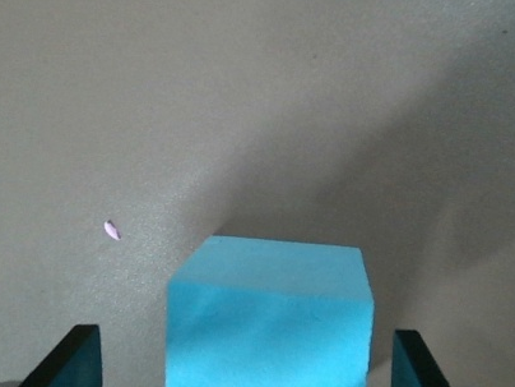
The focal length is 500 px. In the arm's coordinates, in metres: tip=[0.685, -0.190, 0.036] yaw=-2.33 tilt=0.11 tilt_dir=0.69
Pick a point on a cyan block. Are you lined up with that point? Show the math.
Cyan block: at (265, 348)
Spot straight below the gripper: (247, 354)
Offset right in the picture ≈ 0.009 m
Offset up in the picture ≈ 0.011 m
Picture right, in the arm's axes = (cos(yaw), sin(yaw)) = (cos(-2.33), sin(-2.33)) = (-0.688, -0.725)
Picture up, in the arm's axes = (-sin(yaw), cos(yaw)) = (0.725, -0.688)
Move = offset right × picture right + offset up × picture up = 0.009 × (-0.688, -0.725) + 0.011 × (0.725, -0.688) = (0.002, -0.014) m
Target = tip + move = (0.685, -0.190) + (0.002, -0.014) = (0.687, -0.204) m
Distance to move = √(0.002² + (-0.014)²) = 0.014 m
Lined up (within 0.02 m)? 0.014 < 0.02, so yes
